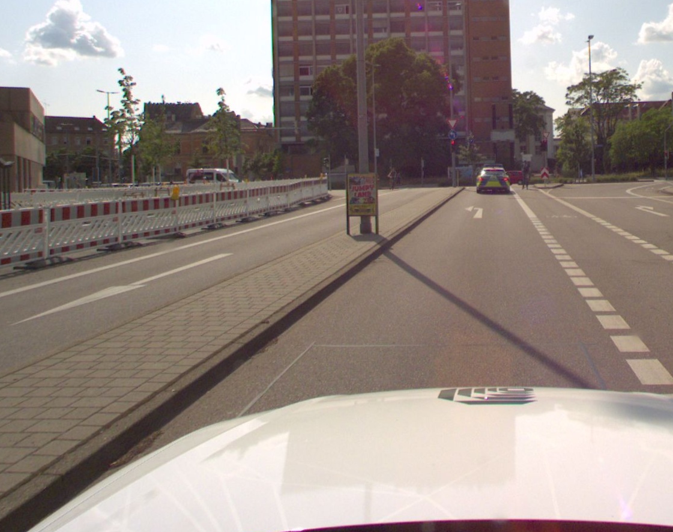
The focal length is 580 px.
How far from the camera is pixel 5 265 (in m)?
11.6

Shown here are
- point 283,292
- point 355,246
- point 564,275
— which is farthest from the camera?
point 355,246

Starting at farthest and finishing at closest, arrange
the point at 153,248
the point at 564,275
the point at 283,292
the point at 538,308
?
the point at 153,248
the point at 564,275
the point at 283,292
the point at 538,308

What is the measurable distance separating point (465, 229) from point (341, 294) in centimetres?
718

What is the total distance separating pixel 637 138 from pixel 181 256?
61.0m

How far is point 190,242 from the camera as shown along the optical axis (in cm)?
1486

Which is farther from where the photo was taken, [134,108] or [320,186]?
[320,186]

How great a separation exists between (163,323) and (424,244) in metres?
6.41

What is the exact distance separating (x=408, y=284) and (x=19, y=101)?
41.4 metres

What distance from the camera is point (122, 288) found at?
8.97m

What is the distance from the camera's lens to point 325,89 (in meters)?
77.0

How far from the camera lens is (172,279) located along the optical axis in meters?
9.41

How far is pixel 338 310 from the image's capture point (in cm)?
676

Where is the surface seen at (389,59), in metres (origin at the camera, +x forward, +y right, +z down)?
(74.24, 6.96, -26.64)

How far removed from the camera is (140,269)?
10720mm

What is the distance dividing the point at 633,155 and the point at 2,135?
6307cm

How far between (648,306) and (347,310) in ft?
10.8

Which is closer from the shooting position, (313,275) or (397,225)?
(313,275)

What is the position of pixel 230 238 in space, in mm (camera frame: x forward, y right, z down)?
(15132, -2371, -739)

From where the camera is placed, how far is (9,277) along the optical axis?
11.3 meters

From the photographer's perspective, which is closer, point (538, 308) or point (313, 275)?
point (538, 308)

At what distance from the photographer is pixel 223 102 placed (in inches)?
1217

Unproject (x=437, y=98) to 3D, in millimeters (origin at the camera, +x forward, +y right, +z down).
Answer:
(76041, 13654, -22150)
